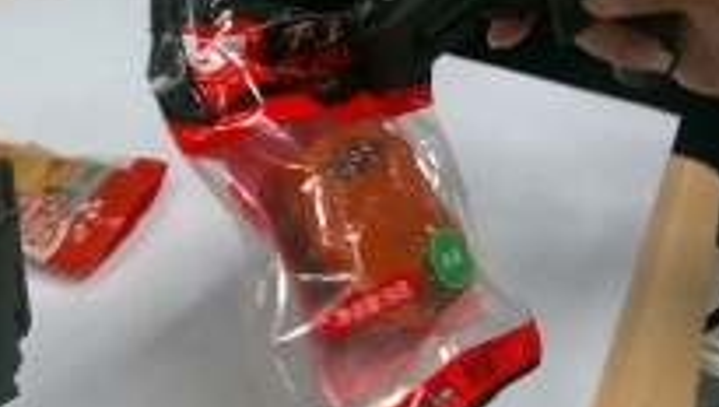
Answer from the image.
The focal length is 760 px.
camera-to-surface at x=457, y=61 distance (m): 0.58
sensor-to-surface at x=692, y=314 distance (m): 0.39
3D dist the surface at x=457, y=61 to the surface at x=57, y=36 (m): 0.29
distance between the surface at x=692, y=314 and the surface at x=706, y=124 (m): 0.91
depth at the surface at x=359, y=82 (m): 0.23
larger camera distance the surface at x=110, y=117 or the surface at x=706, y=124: surface at x=706, y=124
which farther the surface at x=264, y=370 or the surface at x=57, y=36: surface at x=57, y=36
